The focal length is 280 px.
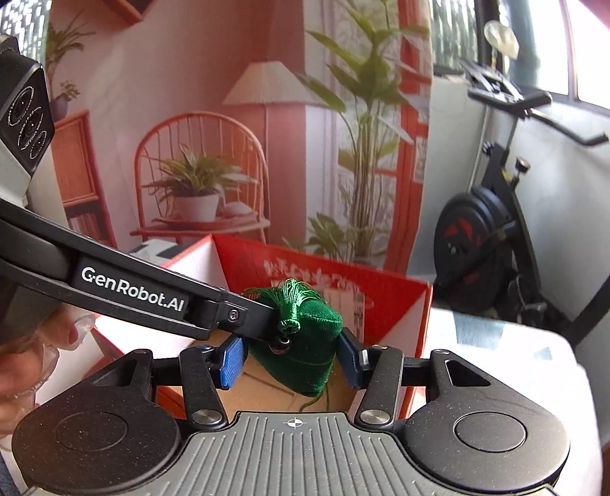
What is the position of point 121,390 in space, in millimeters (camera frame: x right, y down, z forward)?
(-45, 33, 61)

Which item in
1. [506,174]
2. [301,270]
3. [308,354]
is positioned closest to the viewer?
[308,354]

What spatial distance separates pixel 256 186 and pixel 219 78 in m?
0.343

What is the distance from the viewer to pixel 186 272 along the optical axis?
0.372 m

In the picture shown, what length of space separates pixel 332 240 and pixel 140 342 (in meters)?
0.722

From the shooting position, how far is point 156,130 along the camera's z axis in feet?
2.278

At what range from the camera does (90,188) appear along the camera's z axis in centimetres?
74.7

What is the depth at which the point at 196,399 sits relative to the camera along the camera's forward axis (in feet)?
0.211

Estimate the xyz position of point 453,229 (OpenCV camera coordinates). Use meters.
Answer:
(0.670, -0.152, 1.039)

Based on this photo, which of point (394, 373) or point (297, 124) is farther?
point (297, 124)

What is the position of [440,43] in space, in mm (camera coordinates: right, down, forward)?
(790, -1180, 995)

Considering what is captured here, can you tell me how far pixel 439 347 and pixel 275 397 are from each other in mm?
251

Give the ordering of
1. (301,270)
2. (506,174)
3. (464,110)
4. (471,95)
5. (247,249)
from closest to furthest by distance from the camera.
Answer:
(301,270) < (247,249) < (471,95) < (506,174) < (464,110)

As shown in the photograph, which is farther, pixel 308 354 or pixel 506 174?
pixel 506 174

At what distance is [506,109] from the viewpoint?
17.98 inches

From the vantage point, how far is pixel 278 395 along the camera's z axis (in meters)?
0.314

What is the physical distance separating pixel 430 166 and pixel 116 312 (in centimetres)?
131.3

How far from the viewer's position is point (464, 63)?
655mm

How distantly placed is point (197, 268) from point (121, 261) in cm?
32.9

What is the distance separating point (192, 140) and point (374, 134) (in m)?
0.526

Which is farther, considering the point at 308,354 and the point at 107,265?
the point at 308,354

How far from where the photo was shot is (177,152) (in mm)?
738

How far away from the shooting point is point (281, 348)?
0.139m
